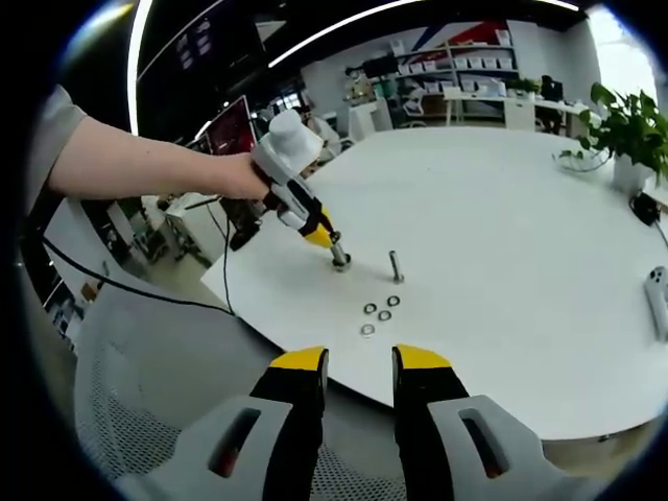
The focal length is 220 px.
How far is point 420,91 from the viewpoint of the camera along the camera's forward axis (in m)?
4.03

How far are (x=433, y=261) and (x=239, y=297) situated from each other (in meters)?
0.39

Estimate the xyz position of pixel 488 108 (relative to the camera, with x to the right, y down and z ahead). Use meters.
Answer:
(2.898, -2.986, 3.201)

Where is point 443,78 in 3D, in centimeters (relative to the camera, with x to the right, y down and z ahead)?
(212.6, -394.6, 357.2)

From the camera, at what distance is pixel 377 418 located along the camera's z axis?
19.8 cm

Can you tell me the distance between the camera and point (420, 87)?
13.239ft

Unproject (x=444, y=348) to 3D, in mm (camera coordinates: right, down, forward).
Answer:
(114, 118, 233)

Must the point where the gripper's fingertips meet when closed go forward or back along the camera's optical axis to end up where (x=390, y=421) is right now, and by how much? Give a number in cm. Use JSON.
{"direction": "forward", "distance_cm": 6.2}

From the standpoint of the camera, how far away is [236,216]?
0.63 metres

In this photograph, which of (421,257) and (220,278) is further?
(220,278)

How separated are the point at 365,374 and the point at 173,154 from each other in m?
0.36

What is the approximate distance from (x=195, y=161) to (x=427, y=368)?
1.000 feet

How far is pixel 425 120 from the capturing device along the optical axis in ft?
13.17

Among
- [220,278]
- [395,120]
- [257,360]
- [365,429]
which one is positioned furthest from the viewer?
[395,120]

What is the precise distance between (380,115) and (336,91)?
5.968ft

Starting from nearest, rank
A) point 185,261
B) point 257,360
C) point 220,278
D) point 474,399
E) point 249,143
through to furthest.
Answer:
point 474,399 → point 257,360 → point 220,278 → point 249,143 → point 185,261

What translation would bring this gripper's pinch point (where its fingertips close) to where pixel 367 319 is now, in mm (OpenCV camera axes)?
(14, 42, 173)

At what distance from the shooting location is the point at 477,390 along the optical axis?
17.7 centimetres

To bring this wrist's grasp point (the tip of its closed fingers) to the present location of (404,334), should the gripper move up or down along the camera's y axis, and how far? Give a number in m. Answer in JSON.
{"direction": "down", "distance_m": 0.053}

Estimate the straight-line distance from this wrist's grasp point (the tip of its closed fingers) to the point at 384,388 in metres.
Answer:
0.14

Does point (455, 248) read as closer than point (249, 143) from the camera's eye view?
Yes

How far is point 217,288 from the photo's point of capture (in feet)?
1.59

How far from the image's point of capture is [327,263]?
0.42 m

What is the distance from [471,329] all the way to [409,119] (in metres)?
4.74

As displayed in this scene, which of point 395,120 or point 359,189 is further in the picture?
point 395,120

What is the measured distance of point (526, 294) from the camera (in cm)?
23.4

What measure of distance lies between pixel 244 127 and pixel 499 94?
3125 mm
